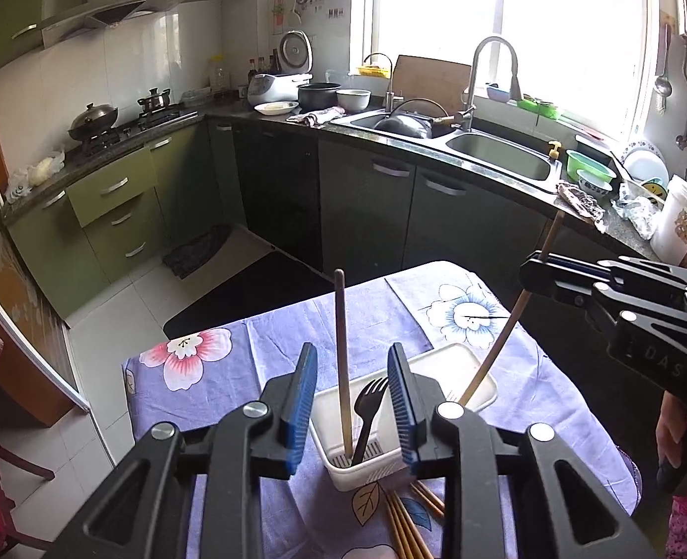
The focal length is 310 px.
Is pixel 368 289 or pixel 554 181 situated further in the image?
pixel 554 181

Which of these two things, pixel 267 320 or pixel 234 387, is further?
pixel 267 320

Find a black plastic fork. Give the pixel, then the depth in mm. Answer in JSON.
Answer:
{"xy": [367, 411], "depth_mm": 234}

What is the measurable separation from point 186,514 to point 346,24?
1.765 m

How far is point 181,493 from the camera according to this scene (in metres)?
0.056

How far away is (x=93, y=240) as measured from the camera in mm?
1188

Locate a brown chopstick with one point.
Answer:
(341, 350)

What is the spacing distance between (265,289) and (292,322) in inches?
43.12

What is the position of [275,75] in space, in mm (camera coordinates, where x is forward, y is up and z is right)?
(1337, 1080, -367)

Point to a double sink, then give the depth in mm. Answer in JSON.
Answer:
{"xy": [497, 153], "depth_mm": 988}

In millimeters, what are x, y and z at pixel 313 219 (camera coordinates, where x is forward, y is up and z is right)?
(1306, 258, -131)

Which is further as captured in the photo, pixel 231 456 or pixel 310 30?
pixel 310 30

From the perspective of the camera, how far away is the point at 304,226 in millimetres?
1385

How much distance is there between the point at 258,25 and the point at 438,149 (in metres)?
1.556

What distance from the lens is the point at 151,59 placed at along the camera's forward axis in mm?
1310

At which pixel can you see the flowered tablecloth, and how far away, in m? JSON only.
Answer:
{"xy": [215, 390], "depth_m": 0.370}

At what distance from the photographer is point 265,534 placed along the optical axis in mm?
236

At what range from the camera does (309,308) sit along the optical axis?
481mm

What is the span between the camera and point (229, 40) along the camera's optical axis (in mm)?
1559

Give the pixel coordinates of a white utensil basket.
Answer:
(473, 375)

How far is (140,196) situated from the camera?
1.320 metres

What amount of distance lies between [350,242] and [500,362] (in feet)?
2.933
